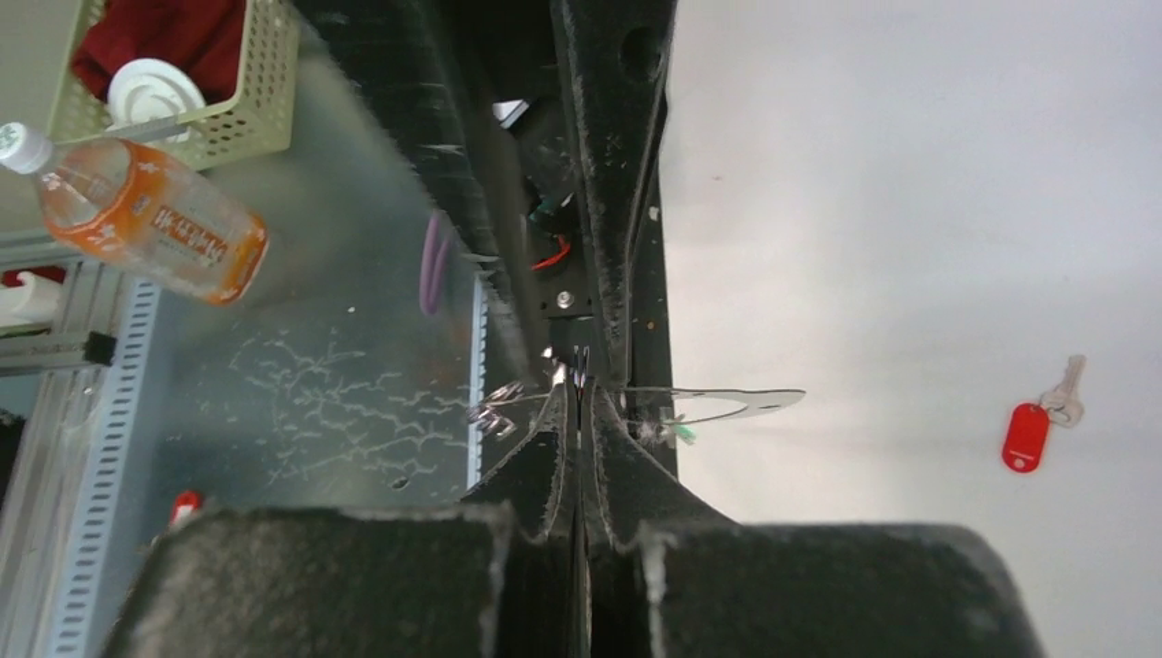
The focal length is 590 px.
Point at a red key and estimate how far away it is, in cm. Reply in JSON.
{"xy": [1027, 437], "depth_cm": 40.1}
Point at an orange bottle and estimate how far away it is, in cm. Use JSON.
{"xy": [130, 206], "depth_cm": 43.5}
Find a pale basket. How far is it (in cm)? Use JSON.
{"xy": [240, 129], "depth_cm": 56.4}
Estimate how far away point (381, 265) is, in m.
0.543
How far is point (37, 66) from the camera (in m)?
0.769
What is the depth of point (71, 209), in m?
0.423
